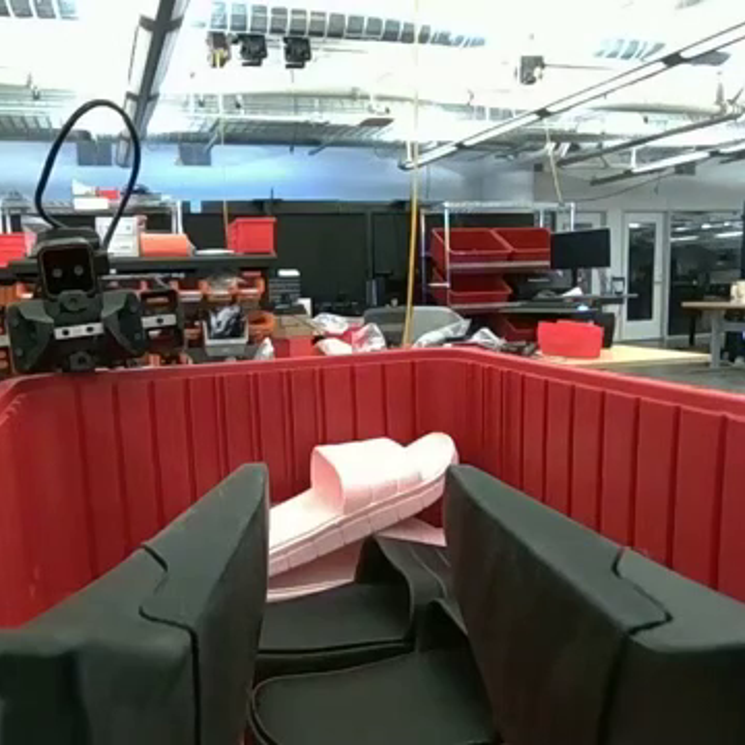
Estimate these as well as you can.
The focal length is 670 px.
the black slide at (334, 630) approach depth from the gripper tips:
10.7 inches
EE-frame vertical error the black slide at (334, 630):
down by 10.5 inches
